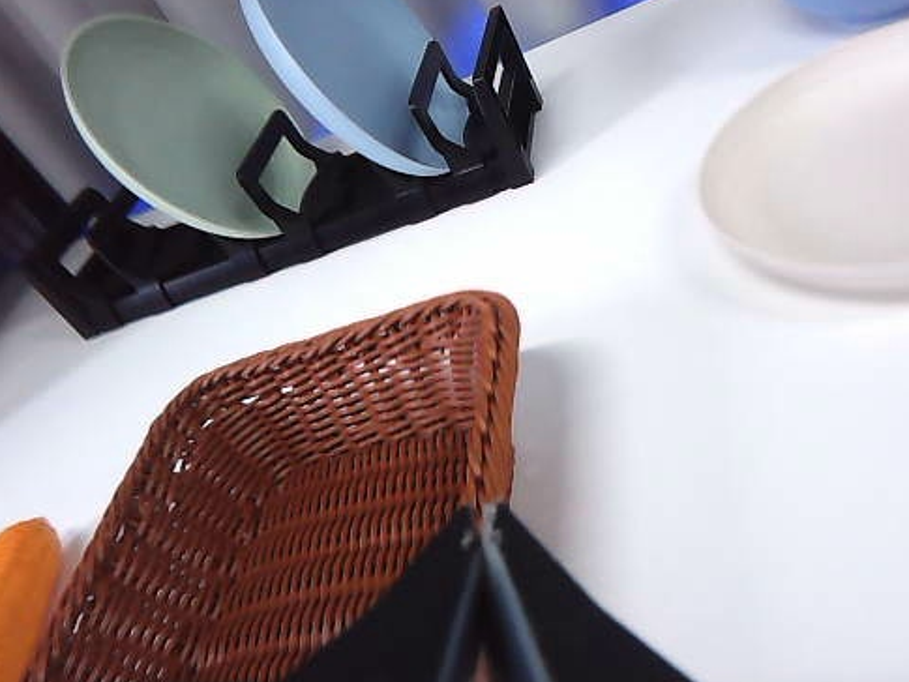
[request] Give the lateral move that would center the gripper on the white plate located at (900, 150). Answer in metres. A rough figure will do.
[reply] 0.20 metres right
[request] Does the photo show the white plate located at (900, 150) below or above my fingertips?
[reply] above
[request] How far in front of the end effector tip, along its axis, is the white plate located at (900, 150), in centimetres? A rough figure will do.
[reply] 32 centimetres
